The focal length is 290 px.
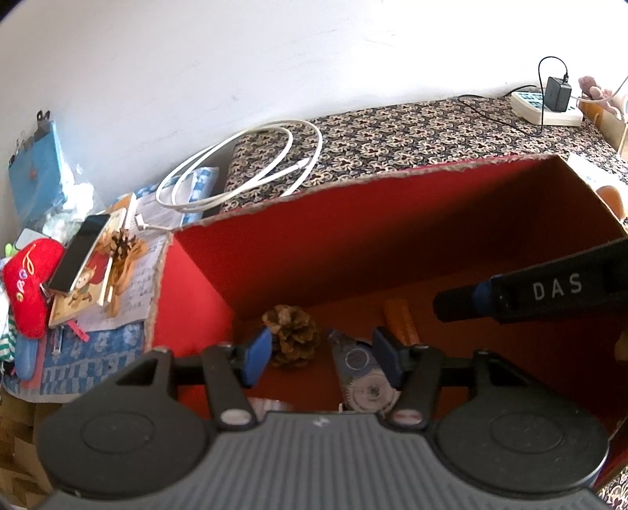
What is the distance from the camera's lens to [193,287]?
17.7 cm

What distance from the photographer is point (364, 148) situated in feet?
1.346

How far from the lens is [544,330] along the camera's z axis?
20.0cm

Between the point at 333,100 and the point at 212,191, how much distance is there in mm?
277

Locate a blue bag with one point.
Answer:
[35,177]

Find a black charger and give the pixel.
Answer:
(558, 94)

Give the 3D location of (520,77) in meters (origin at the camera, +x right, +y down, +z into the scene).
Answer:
(0.442, -0.413, 0.446)

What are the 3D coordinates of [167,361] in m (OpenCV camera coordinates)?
(-0.051, 0.033, 0.082)

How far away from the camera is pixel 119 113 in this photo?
414mm

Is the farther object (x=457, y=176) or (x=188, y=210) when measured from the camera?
(x=188, y=210)

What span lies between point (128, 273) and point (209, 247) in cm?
25.8

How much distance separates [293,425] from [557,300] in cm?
8.6

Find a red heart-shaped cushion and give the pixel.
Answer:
(30, 286)

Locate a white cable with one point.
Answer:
(243, 169)

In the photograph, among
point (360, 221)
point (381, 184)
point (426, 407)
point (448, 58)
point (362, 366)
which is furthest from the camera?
point (448, 58)

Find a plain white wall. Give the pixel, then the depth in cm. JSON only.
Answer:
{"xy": [275, 59], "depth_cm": 41.6}

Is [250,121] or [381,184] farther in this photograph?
[250,121]

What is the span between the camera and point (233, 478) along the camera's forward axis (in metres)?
0.041

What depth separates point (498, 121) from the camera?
0.403 m

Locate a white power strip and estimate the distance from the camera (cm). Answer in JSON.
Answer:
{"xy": [550, 112], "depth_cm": 36.9}

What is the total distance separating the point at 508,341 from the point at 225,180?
18.28 inches

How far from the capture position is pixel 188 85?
41.8 centimetres

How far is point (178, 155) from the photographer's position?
20.51 inches
